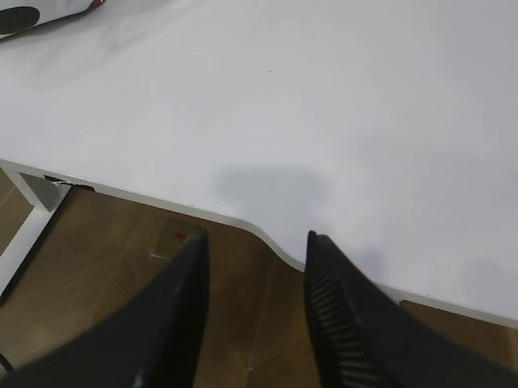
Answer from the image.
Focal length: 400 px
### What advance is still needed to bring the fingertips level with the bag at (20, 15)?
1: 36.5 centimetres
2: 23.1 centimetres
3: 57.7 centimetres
1

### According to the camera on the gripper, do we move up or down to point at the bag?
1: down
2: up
2

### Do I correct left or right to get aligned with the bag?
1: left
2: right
1

